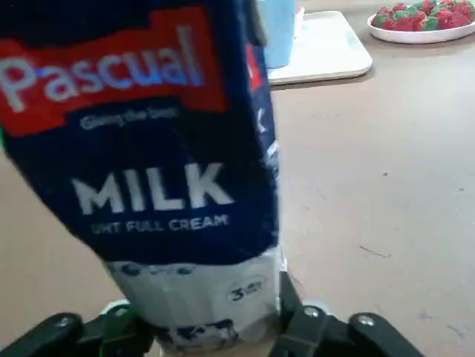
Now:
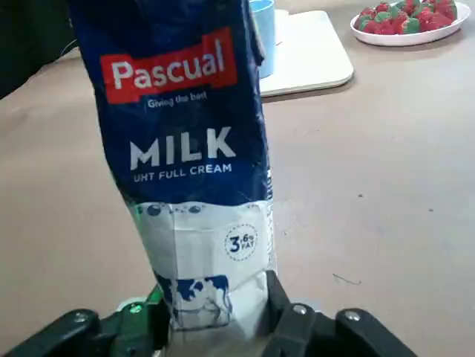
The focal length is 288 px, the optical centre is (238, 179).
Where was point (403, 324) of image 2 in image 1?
[437, 299]
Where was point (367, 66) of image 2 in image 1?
[383, 61]
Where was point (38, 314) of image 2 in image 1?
[40, 279]
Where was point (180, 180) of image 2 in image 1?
moved
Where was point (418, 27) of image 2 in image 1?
[436, 25]
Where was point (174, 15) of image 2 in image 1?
moved
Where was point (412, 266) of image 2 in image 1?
[443, 243]
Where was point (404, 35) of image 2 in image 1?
[422, 32]
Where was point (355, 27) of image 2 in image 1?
[372, 24]
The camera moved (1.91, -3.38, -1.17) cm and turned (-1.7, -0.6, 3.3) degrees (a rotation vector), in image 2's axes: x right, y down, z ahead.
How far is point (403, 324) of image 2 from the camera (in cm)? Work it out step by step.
Same point in image 1: (437, 299)
Lens distortion: small
Without the rotation = (437, 299) rotated by (1.7, 0.6, -3.3) degrees = (446, 278)
Parallax in y = 278 - 324 = -46 px
Pixels from centre = 278 - 179 = 99 px
Depth = (focal length * move down - pixels from centre * move ahead) / parallax = (288 * (-3.38) - 99 * (-1.17)) / (-46) = (-973.44 - (-115.83)) / (-46) = -857.61 / (-46) = 18.6 cm
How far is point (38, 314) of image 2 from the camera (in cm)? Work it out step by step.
Same point in image 1: (40, 279)
Lens distortion: small
Without the rotation = (40, 279) rotated by (1.7, 0.6, -3.3) degrees = (52, 280)
Parallax in y = 280 - 314 = -34 px
Pixels from centre = 280 - 179 = 101 px
Depth = (focal length * move down - pixels from centre * move ahead) / parallax = (288 * (-3.38) - 101 * (-1.17)) / (-34) = (-973.44 - (-118.17)) / (-34) = -855.27 / (-34) = 25.2 cm
